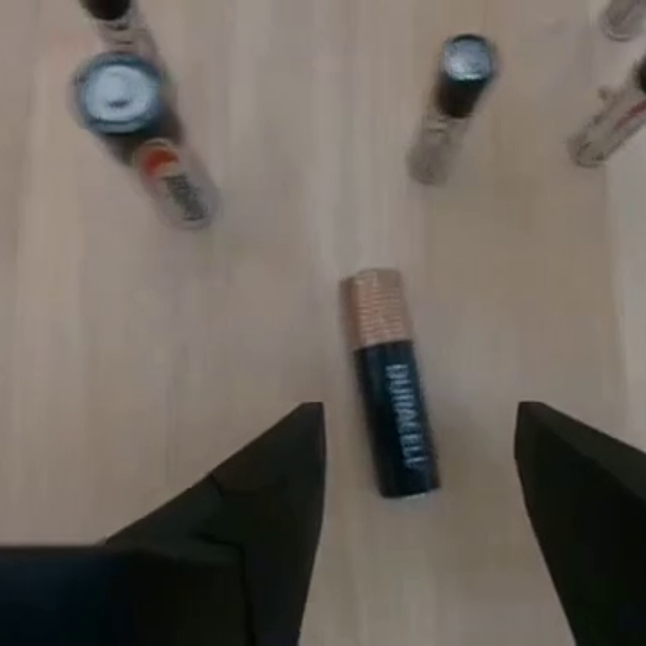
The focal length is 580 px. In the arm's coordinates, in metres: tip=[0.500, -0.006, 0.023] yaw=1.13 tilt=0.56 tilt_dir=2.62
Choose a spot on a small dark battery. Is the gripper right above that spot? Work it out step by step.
Small dark battery: at (386, 368)
Spot straight below the gripper: (420, 425)
Offset right in the image ≈ -0.007 m
Offset up in the image ≈ 0.011 m
Image right, in the arm's axes = (cos(yaw), sin(yaw)) = (cos(1.13), sin(1.13)) = (0.427, 0.904)
Image up, in the arm's axes = (-sin(yaw), cos(yaw)) = (-0.904, 0.427)
Move = offset right * image right + offset up * image up = -0.007 * (0.427, 0.904) + 0.011 * (-0.904, 0.427) = (-0.013, -0.002) m
Goal = tip + move = (0.500, -0.006) + (-0.013, -0.002) = (0.487, -0.008) m
Distance to move = sqrt((-0.013)^2 + (-0.002)^2) = 0.013 m
Lined up (within 0.02 m)? 0.013 < 0.02, so yes
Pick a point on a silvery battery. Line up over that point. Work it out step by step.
Silvery battery: at (618, 27)
Spot straight below the gripper: (420, 425)
Offset right in the image ≈ 0.048 m
Offset up in the image ≈ 0.092 m
Image right, in the arm's axes = (cos(yaw), sin(yaw)) = (cos(1.13), sin(1.13)) = (0.427, 0.904)
Image up, in the arm's axes = (-sin(yaw), cos(yaw)) = (-0.904, 0.427)
Move = offset right * image right + offset up * image up = 0.048 * (0.427, 0.904) + 0.092 * (-0.904, 0.427) = (-0.063, 0.083) m
Goal = tip + move = (0.500, -0.006) + (-0.063, 0.083) = (0.437, 0.077) m
Distance to move = sqrt((-0.063)^2 + 0.083^2) = 0.104 m
Lined up already (within 0.02 m)? 0.104 >= 0.02, so no
